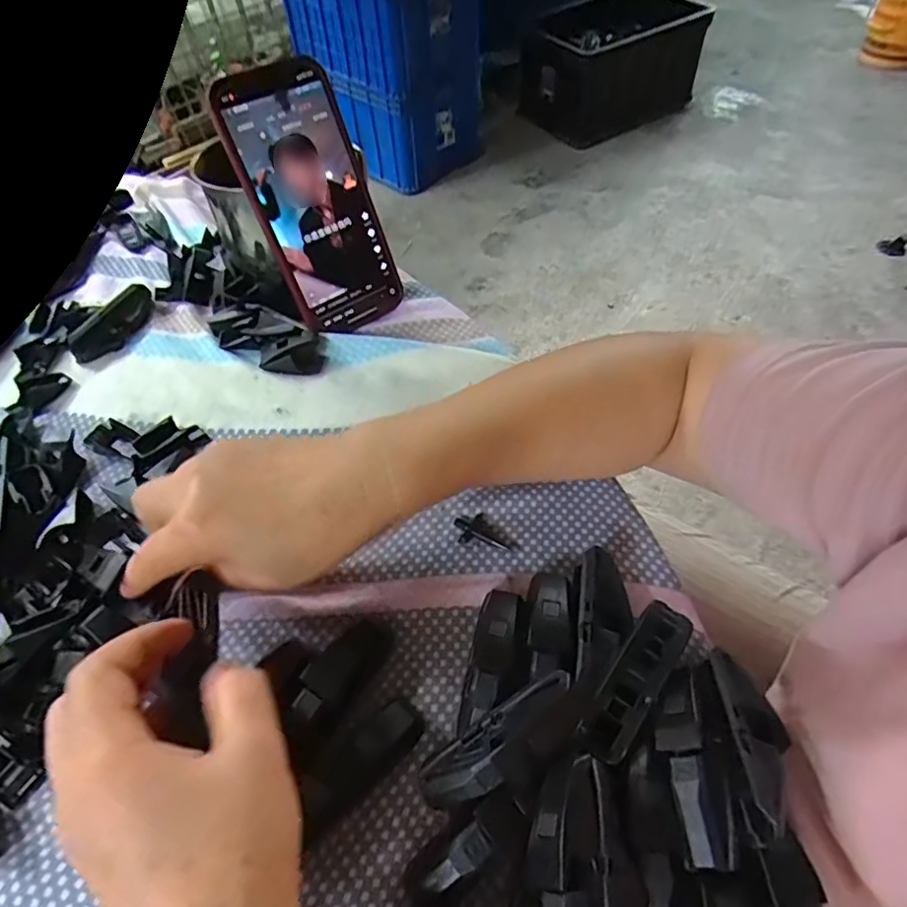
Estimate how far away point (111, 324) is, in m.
0.40
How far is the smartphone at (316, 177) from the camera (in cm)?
36.8
